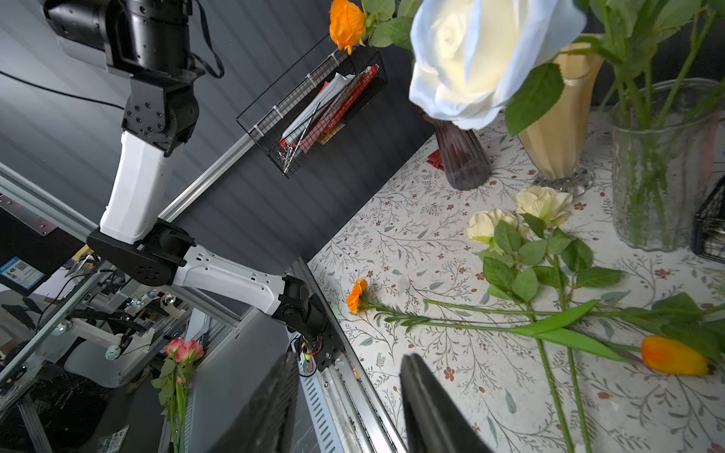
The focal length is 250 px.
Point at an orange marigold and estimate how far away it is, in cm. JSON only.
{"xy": [346, 14], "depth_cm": 38.7}
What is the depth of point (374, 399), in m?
0.44
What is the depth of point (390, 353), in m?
0.48
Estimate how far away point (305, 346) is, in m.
0.59
